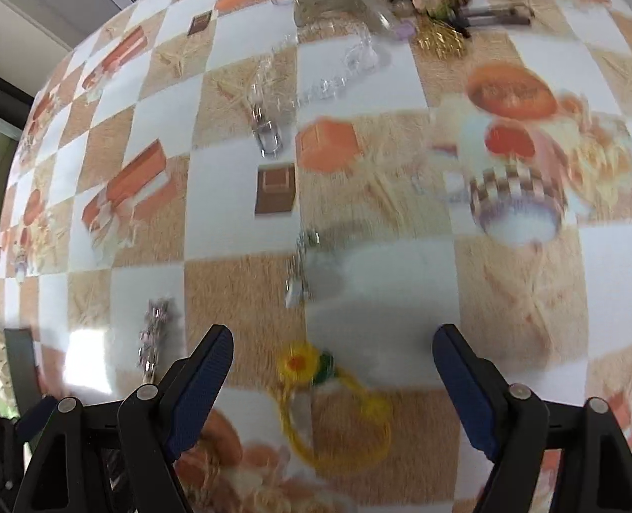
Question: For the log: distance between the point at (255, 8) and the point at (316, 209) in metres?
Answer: 0.171

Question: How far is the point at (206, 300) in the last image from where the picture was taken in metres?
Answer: 0.146

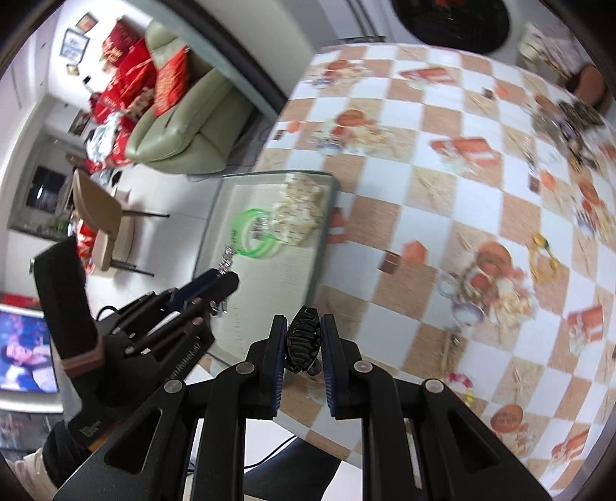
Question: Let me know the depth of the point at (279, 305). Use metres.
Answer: 0.321

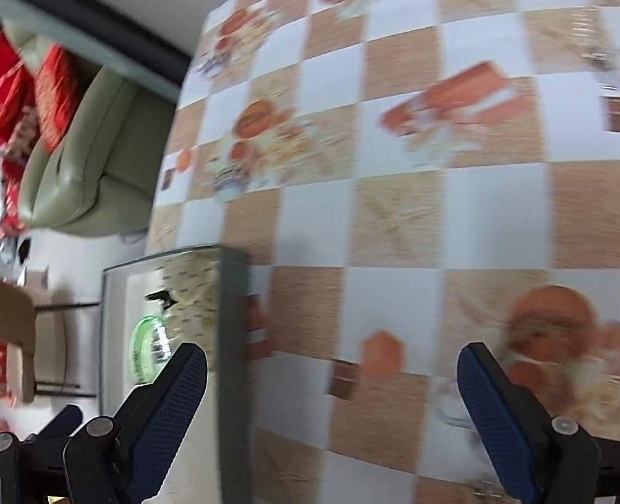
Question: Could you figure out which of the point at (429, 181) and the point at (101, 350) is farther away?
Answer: point at (101, 350)

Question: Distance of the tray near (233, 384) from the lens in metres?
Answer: 0.272

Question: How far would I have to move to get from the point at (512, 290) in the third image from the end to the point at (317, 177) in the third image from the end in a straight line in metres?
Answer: 0.101

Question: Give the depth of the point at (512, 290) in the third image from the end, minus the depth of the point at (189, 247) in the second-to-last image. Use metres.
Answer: -1.208

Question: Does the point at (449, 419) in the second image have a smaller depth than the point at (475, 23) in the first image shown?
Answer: yes

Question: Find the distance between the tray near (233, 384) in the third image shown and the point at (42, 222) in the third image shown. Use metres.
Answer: 1.446

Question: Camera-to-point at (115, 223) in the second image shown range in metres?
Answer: 1.153

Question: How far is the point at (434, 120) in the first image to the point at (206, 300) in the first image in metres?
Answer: 0.142

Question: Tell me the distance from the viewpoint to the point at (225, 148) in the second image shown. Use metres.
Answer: 1.007

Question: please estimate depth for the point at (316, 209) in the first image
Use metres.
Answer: 0.137

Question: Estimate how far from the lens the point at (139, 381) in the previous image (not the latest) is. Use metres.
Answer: 0.091

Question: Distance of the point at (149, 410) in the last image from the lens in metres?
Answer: 0.081

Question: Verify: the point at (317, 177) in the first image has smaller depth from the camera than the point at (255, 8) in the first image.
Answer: yes

